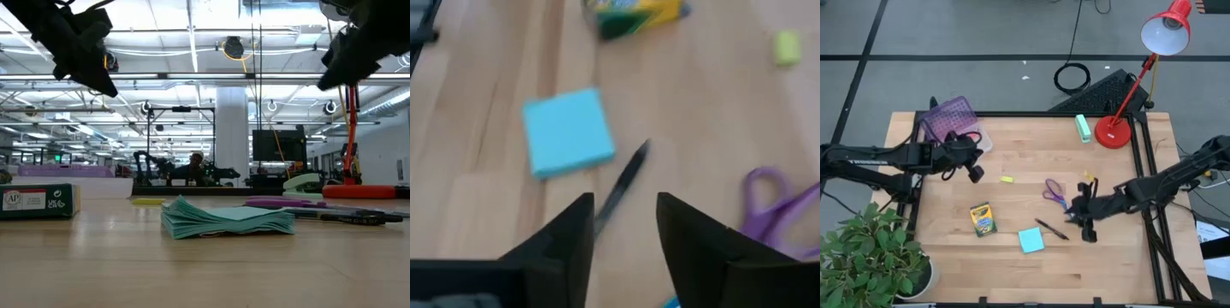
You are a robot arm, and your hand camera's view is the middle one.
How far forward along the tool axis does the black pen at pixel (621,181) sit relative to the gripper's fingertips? 12.5 centimeters
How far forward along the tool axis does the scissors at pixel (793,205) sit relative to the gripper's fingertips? 9.4 centimeters
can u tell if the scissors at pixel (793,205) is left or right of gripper right
